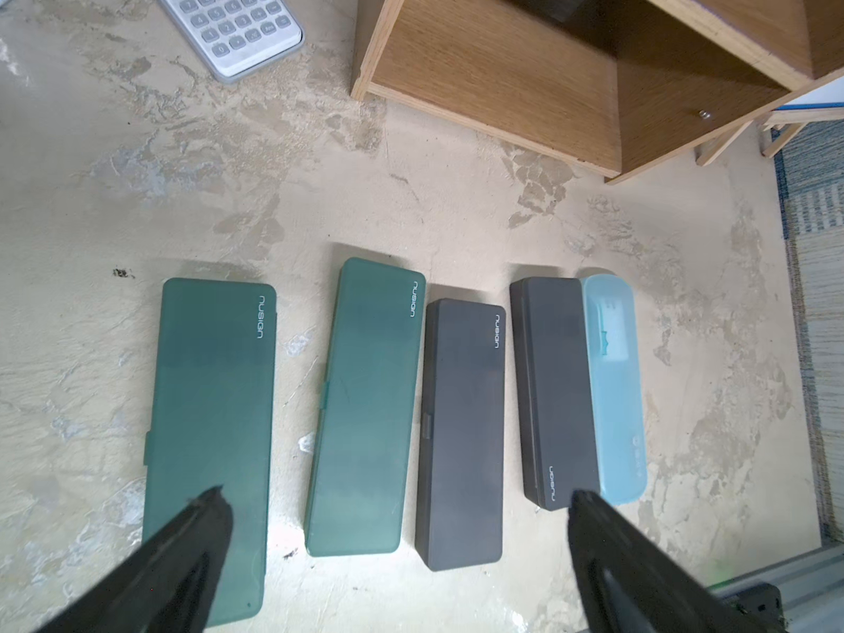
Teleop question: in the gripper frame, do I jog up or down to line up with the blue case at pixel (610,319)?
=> In the gripper's frame, pointing straight at the blue case at pixel (610,319) requires the gripper to move down.
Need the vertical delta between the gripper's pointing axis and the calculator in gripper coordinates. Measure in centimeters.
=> 13.9 cm up.
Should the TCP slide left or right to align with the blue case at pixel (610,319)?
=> Right, as far as I can tell.
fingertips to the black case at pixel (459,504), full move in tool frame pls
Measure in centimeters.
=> It's 4.4 cm to the right, 16.4 cm down and 11.9 cm forward.
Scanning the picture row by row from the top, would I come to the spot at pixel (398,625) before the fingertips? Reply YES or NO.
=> NO.
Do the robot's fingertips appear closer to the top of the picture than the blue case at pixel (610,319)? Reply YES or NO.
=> NO.
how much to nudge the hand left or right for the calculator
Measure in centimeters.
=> 12.0 cm to the left, more or less.
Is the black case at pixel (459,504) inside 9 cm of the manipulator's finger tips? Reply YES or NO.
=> NO.
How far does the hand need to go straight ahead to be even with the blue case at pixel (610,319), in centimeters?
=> 26.2 cm forward.
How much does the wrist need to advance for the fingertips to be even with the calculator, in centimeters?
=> 25.9 cm more.
